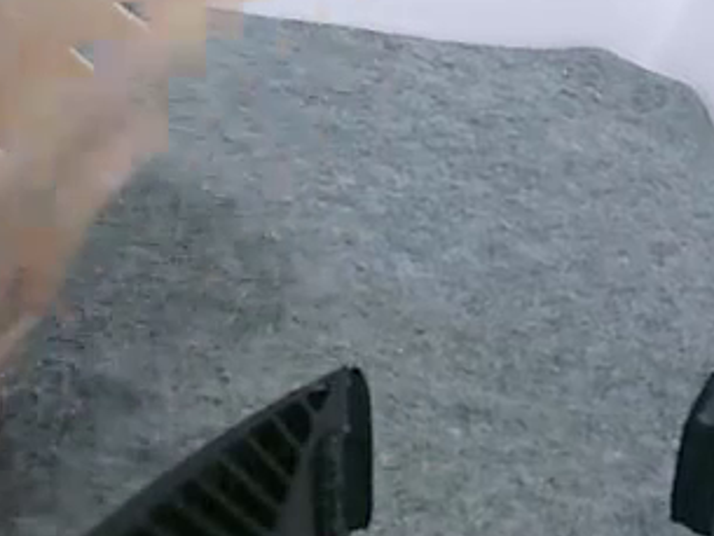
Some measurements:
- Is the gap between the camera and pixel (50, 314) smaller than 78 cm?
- yes
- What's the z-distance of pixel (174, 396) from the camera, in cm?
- ~31.8 cm
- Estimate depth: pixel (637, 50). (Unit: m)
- ~0.628 m
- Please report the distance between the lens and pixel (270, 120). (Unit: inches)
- ~17.8 in
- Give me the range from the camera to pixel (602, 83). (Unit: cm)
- ~58.9 cm
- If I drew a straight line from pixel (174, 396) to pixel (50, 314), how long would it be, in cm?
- ~4.6 cm
